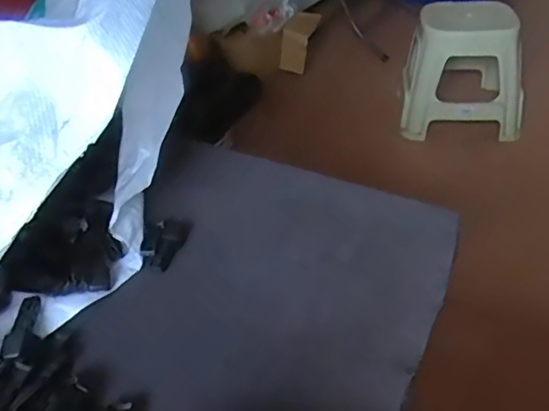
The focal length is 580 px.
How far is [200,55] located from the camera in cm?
156.9

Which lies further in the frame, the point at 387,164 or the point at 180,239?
the point at 387,164

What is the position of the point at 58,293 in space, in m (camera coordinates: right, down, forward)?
(-0.162, 0.066, 0.432)

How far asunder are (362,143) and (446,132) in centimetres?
23.8

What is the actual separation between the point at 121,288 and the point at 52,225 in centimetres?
9.1

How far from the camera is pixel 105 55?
1.180 feet

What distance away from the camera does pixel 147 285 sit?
45.1 centimetres

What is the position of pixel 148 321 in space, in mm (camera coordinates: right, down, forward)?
(-93, 85, 424)

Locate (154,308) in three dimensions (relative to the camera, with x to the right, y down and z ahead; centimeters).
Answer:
(-9.1, 7.7, 43.4)

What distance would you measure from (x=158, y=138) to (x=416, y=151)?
4.006ft

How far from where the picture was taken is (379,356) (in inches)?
15.39

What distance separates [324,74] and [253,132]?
492 millimetres

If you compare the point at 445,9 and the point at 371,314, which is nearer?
the point at 371,314

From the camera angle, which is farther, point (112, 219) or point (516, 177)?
point (516, 177)

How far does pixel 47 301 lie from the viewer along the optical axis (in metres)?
0.426

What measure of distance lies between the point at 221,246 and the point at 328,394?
167 millimetres

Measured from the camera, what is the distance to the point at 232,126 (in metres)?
1.434

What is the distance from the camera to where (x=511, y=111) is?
4.846ft

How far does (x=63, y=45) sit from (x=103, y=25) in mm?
29

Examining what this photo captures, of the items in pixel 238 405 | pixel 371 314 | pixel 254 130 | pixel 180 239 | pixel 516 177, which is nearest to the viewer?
pixel 238 405

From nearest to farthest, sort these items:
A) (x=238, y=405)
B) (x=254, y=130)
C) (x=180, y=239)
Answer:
(x=238, y=405) < (x=180, y=239) < (x=254, y=130)

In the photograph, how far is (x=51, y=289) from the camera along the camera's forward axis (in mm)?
433

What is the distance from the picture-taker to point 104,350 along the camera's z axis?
0.403 m
